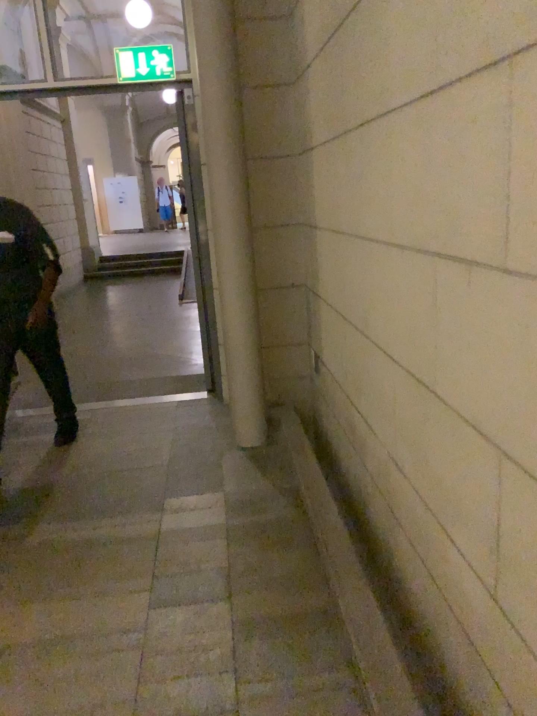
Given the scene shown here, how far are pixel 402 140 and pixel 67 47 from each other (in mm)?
2899

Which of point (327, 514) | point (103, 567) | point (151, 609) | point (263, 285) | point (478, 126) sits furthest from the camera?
point (263, 285)

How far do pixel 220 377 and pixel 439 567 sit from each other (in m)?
1.97

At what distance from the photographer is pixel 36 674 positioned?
6.22ft

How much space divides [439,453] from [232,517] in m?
1.32

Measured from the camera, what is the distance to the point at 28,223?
318 cm

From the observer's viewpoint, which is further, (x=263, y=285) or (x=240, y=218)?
(x=263, y=285)

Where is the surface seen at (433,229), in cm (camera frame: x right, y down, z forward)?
(44, -32, 158)

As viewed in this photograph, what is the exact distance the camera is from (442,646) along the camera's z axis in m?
1.81

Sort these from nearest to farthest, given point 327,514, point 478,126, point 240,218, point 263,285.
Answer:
point 478,126
point 327,514
point 240,218
point 263,285

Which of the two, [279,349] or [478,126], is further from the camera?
[279,349]

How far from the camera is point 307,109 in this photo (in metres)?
3.07

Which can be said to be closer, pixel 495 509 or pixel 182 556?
pixel 495 509

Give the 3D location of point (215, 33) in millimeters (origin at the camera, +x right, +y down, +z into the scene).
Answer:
(-257, -1568, 2934)

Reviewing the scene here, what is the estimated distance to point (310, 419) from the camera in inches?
156

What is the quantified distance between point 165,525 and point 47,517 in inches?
23.7

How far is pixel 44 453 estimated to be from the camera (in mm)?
3596

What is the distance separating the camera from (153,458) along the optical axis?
134 inches

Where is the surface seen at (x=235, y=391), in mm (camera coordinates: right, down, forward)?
(-184, 236, 3375)

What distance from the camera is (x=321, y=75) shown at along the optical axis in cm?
270

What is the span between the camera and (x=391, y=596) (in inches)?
92.0

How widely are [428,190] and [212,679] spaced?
1580 millimetres

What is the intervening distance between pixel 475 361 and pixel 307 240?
7.31 feet
